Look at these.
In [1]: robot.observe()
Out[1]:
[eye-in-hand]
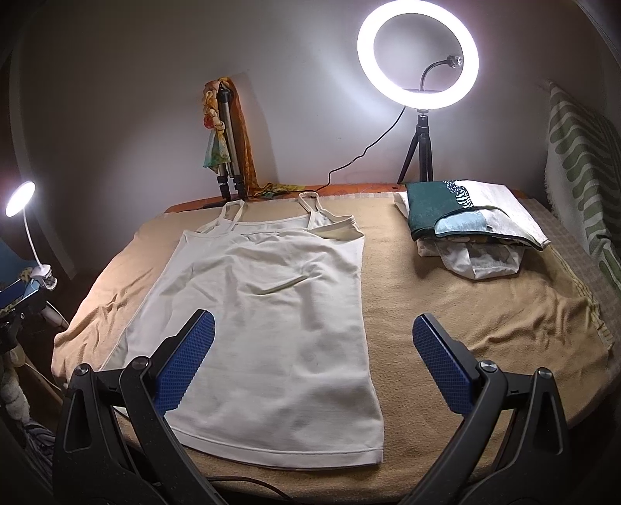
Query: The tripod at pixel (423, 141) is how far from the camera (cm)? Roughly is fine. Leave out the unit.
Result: 47
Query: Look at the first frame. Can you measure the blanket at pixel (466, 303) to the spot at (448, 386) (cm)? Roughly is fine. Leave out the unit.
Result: 26
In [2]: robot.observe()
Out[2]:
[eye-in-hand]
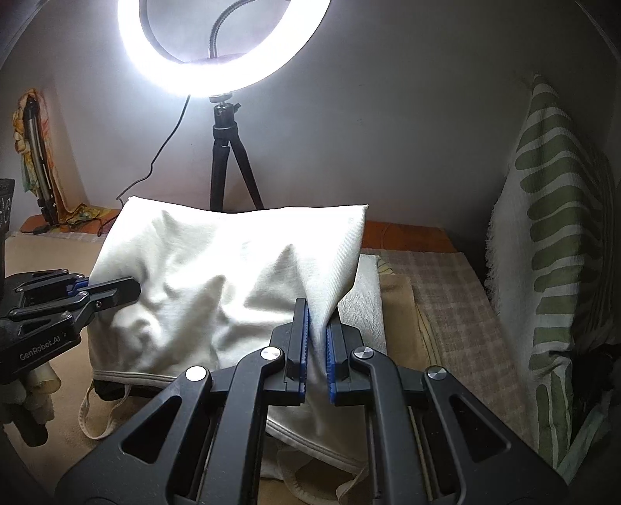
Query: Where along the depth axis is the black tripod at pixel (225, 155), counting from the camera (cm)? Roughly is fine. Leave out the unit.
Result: 27
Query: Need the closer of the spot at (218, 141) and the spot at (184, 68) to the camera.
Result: spot at (184, 68)
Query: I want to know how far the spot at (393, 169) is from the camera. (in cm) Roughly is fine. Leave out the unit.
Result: 37
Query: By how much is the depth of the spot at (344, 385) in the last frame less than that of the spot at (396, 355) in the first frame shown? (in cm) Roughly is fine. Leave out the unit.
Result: 17
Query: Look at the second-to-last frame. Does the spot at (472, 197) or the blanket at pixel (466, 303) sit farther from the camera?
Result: spot at (472, 197)
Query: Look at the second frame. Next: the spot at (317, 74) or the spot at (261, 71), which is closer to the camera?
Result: spot at (261, 71)
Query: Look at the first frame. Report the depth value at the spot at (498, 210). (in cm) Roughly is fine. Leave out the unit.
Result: 34
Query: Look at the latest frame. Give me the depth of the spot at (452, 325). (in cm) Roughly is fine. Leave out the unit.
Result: 29
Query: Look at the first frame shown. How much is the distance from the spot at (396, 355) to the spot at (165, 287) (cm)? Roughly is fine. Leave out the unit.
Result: 38
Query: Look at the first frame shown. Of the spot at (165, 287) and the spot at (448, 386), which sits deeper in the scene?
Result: spot at (165, 287)
